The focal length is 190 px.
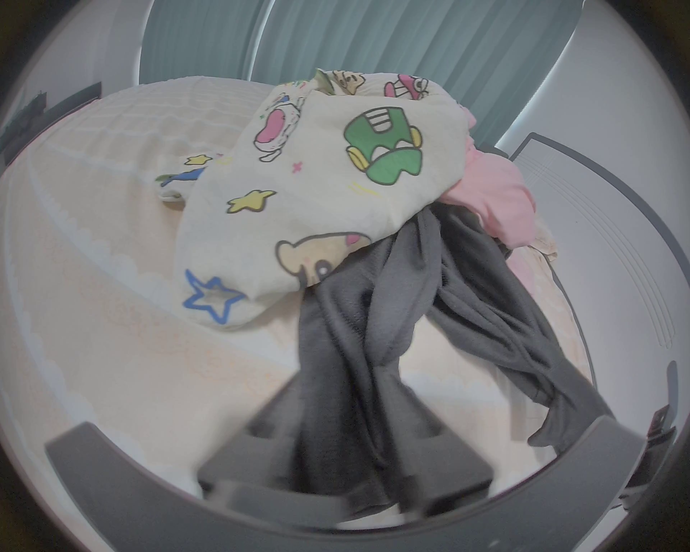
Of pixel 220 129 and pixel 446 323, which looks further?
pixel 220 129

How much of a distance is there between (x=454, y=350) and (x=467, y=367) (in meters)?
0.017

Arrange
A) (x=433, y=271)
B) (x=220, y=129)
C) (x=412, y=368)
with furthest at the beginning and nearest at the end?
(x=220, y=129)
(x=433, y=271)
(x=412, y=368)

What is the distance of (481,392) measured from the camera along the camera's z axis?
9.7 centimetres

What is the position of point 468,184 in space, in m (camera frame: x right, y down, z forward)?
(0.084, -0.062, 0.104)

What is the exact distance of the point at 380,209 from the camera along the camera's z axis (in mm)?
91

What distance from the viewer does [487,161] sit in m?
0.106

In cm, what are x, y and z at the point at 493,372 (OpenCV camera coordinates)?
(11.3, 7.3, 10.8)

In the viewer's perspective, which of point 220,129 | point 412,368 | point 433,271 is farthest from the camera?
point 220,129

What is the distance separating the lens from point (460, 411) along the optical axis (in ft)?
0.278

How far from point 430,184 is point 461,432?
151 mm

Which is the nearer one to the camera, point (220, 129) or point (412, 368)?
point (412, 368)

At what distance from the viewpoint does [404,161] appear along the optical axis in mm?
93

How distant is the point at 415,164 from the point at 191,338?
14.9cm

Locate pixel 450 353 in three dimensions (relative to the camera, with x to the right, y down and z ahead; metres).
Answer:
(0.066, 0.048, 0.101)

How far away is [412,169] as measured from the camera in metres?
0.094

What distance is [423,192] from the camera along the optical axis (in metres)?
0.099

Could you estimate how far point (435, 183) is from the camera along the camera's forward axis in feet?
0.332

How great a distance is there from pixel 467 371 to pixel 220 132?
0.326 meters

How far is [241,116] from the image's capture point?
208 millimetres

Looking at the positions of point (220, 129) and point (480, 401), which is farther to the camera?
point (220, 129)

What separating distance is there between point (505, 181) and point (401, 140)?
0.085 m

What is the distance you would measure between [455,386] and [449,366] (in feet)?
0.045
